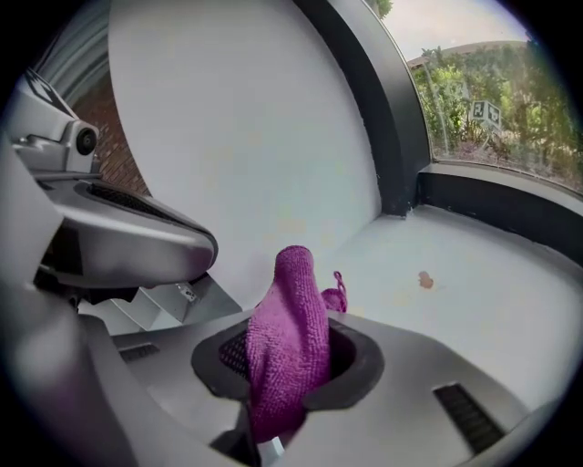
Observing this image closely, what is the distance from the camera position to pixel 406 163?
129mm

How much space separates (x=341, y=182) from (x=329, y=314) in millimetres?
143

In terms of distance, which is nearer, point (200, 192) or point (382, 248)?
point (200, 192)

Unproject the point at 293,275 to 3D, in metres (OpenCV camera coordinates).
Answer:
(0.001, 0.025, 0.091)

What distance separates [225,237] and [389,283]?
0.541 feet

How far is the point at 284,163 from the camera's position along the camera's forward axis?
0.415 ft

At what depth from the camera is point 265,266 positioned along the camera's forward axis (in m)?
0.155

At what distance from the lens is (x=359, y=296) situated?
0.115 metres

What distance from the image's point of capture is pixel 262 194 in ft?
0.425

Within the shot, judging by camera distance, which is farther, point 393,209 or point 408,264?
point 393,209

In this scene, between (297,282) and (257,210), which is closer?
(297,282)

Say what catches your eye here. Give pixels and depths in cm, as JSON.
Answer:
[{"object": "cloth", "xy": [290, 338], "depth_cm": 6.1}]

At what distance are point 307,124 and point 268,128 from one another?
1.66 inches

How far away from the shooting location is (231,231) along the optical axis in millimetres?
130

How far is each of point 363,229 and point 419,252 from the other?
0.086 m

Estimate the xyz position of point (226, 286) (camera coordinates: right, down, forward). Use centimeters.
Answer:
(-7.5, 5.6, 14.4)

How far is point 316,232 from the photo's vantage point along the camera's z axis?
0.165m

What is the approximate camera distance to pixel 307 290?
79mm
